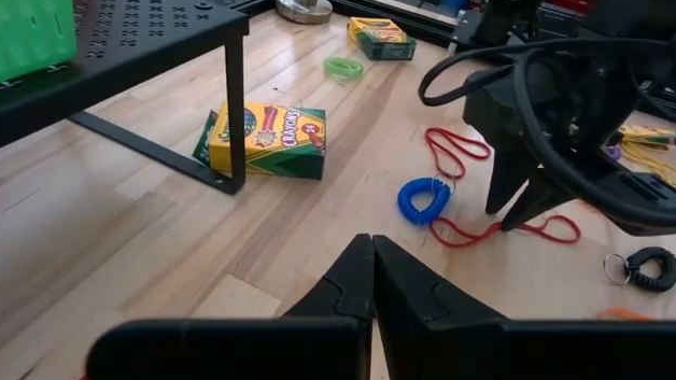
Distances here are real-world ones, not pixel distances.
Q: How far would I have to move to get from the spot at <389, 36> to the spot at <188, 14> in a straight line?
A: Around 39.1 centimeters
Q: How much distance separates the camera from the spot at <389, 36>?
A: Around 51.7 centimeters
Q: How far apart, point to point, are the spot at <642, 317> and the spot at <326, 294>?
A: Around 30.5 centimeters
Q: How far are the spot at <146, 68> and the spot at <74, 186> from each other?
A: Around 17.0 centimeters
Q: Guess how far the spot at <642, 317> is from the lens.
A: Around 25.5 centimeters
